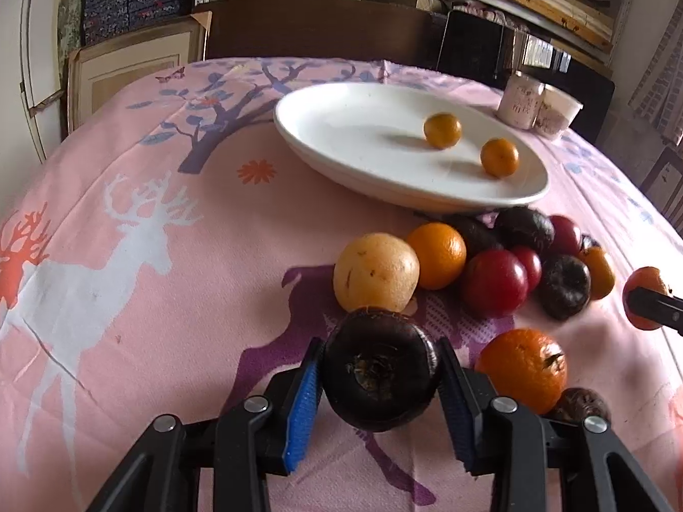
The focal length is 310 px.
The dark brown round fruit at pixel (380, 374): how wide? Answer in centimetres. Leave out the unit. 4.2
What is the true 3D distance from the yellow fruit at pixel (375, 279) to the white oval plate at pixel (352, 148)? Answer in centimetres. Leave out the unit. 16.7
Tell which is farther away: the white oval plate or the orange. white oval plate
